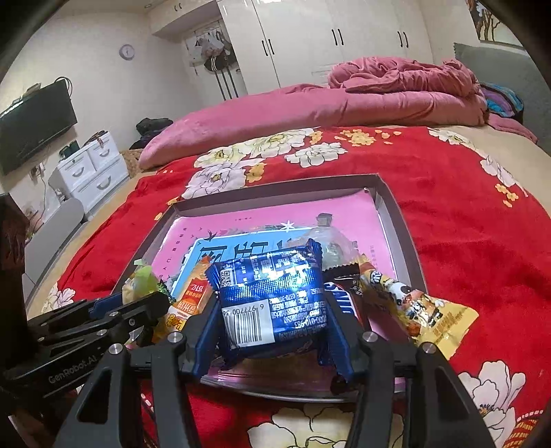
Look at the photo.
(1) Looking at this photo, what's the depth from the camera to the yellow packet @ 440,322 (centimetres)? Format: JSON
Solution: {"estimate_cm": 7.6}
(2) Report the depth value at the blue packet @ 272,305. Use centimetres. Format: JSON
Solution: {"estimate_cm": 9.7}
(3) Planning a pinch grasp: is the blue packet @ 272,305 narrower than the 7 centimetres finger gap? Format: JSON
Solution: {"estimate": true}
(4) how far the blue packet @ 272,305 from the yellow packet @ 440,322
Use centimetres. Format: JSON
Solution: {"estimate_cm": 8.8}
